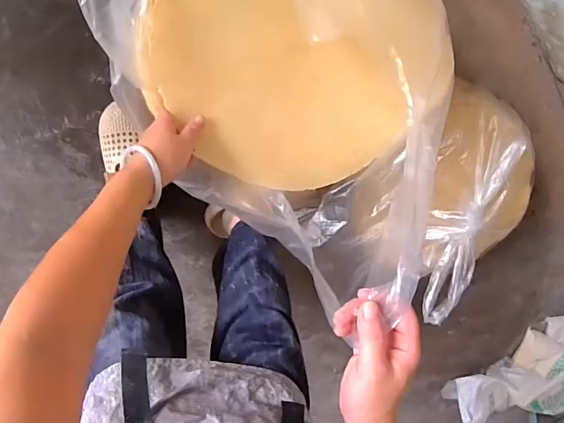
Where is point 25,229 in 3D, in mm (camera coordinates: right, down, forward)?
(-554, 23, 864)

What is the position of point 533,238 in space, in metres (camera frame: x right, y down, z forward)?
(0.689, 0.054, 1.096)

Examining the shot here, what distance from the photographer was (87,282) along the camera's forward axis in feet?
1.08

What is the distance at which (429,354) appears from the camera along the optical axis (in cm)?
136.4

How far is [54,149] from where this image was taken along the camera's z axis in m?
0.79

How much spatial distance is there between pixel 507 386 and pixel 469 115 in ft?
3.81

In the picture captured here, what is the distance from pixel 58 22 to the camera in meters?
0.66

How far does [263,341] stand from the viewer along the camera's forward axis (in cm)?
63.1

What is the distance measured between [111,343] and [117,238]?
0.783ft

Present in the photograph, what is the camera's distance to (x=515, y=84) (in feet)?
2.71

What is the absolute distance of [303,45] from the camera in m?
0.53

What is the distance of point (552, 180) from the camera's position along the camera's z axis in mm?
976

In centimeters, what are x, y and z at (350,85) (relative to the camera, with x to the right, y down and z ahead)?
(9.0, -16.7, 57.5)

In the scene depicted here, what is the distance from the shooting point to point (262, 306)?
0.68 metres
